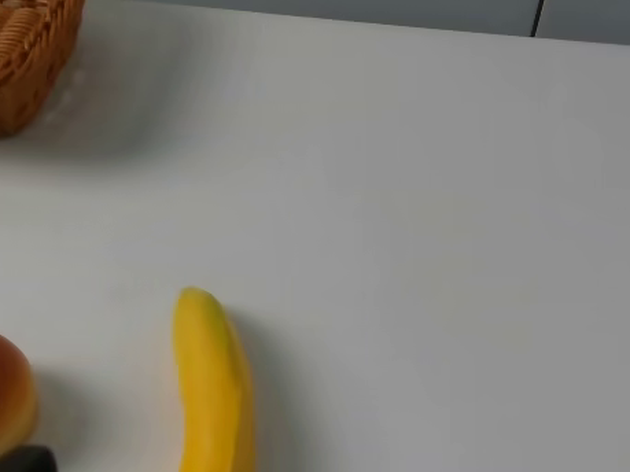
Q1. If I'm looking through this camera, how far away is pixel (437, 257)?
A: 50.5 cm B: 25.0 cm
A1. A

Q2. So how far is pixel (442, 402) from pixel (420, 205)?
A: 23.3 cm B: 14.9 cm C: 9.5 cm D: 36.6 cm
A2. B

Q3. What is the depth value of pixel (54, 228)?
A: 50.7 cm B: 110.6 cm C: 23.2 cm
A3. A

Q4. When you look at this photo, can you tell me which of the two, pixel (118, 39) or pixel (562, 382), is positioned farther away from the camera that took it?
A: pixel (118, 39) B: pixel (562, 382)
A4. A

